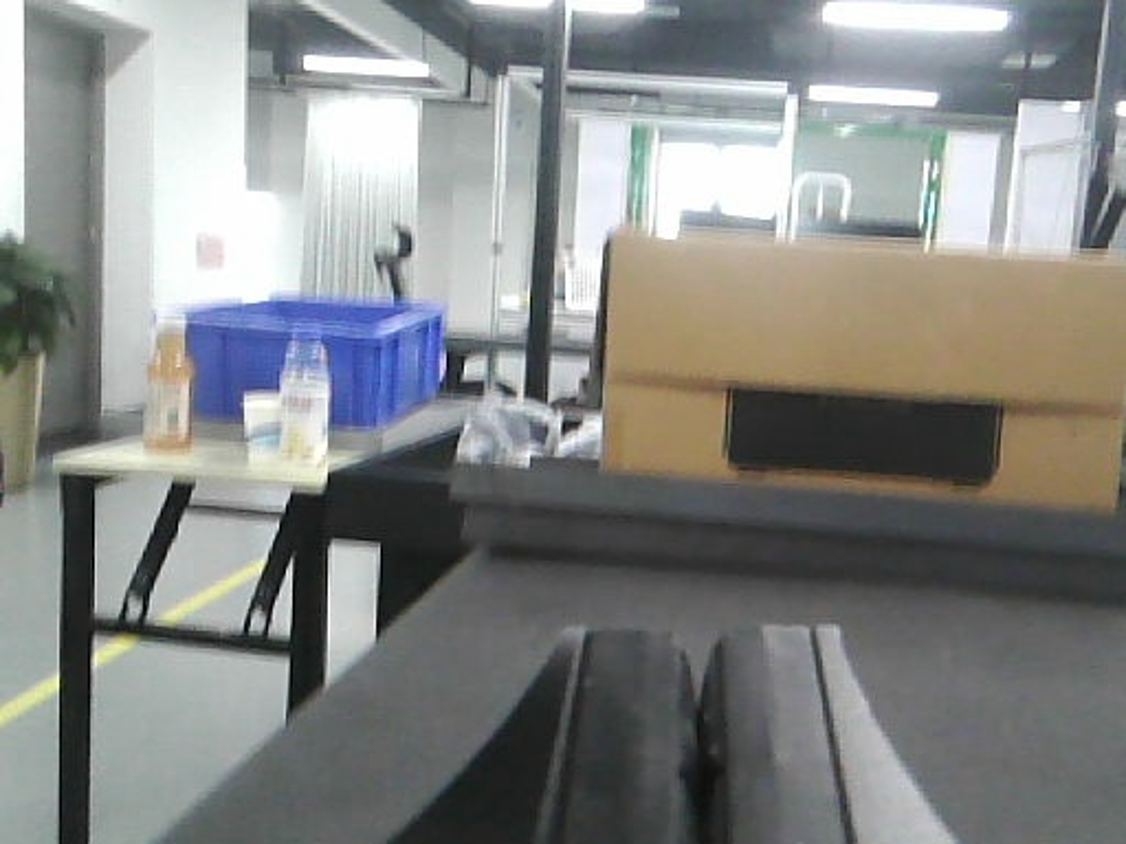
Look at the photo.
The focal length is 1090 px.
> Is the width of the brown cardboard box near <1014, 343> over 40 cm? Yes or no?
No.
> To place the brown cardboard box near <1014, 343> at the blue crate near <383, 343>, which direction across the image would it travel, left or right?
Left.
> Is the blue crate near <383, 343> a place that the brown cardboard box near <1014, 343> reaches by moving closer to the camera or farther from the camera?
Farther.
